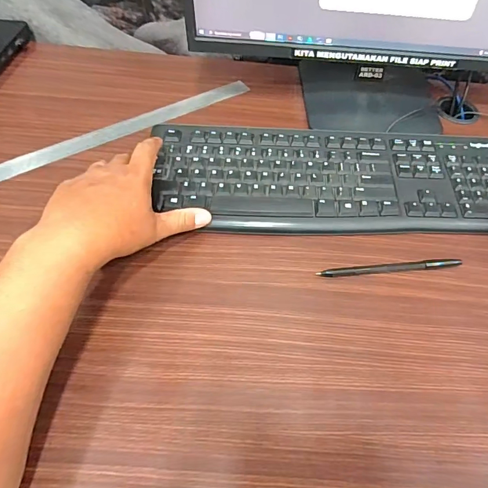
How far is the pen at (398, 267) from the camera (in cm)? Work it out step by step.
Edge pixels: (317, 274), (462, 262)
True size across the line of sight ≈ 14.7 cm
Apparent size = √((462 − 317)² + (274 − 262)²) = 145 px
Focal length ≈ 400 px
Distance = focal length × true size / apparent size = 400 × 14.7 / 145 = 40.6 cm
